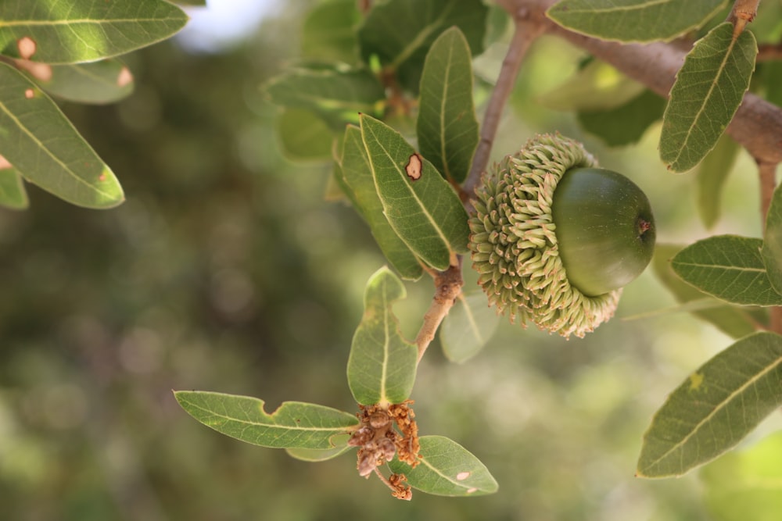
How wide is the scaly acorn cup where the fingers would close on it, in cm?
3.5

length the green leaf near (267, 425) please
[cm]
2.8

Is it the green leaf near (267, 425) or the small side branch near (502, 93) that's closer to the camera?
green leaf

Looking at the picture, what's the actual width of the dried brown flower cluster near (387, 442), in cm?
1.1

